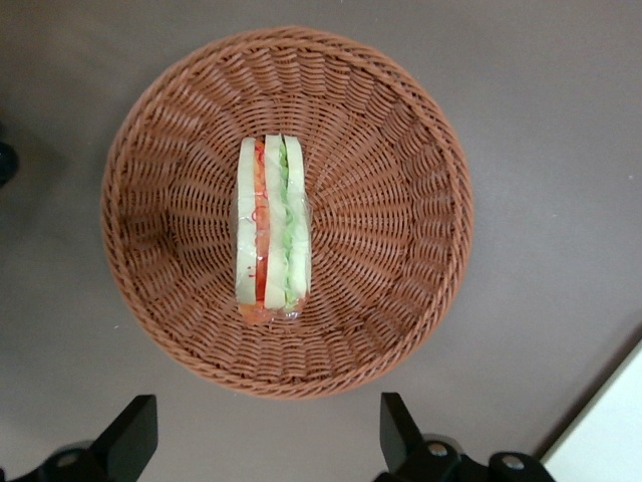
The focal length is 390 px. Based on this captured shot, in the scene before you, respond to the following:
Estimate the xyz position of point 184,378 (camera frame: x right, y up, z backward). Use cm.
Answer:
(-14.0, -13.3, -39.0)

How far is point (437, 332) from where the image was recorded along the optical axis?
381mm

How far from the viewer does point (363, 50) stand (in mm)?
282

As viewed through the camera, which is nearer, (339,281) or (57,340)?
(339,281)

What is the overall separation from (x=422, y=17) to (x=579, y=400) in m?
0.400

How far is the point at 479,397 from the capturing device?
15.53 inches

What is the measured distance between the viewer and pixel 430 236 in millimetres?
332

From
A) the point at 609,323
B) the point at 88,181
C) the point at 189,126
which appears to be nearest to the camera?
the point at 189,126

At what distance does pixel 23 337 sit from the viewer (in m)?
0.381

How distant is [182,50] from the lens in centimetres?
33.5

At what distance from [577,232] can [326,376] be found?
269mm

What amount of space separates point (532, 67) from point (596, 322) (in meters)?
0.250

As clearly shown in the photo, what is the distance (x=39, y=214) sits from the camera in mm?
360

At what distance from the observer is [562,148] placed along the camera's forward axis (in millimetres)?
350

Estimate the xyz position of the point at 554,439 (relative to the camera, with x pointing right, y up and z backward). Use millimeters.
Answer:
(241, -202, -404)

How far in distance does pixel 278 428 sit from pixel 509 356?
24.5 centimetres

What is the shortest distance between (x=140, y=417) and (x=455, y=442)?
372 millimetres

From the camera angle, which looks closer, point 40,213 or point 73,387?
point 40,213

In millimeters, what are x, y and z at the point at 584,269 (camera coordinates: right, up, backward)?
(250, -23, -371)

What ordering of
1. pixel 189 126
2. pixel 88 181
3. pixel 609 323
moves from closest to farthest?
pixel 189 126, pixel 88 181, pixel 609 323

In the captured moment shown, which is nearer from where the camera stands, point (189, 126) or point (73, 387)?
point (189, 126)

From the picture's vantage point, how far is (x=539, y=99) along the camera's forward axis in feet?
1.124

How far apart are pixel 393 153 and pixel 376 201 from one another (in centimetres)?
4.5
